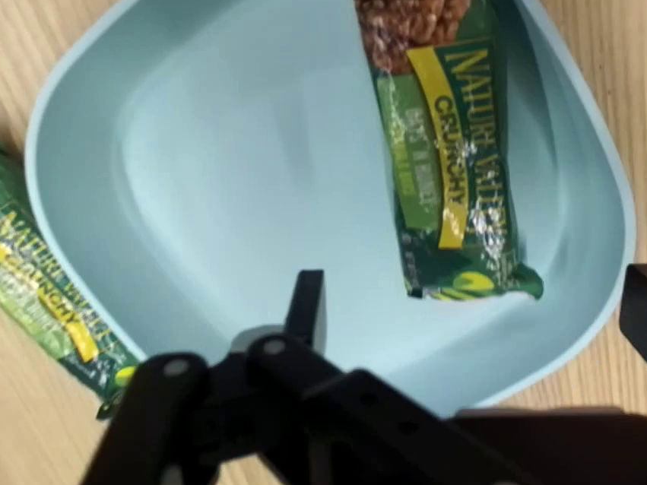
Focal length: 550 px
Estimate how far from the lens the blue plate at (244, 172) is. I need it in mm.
approx. 218 mm

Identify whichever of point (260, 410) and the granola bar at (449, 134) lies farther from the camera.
the granola bar at (449, 134)

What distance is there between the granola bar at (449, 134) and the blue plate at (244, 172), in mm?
approx. 86 mm

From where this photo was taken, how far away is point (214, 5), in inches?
approx. 7.6 in

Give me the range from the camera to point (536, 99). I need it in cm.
approx. 18.9 cm

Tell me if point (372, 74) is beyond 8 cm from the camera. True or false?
true

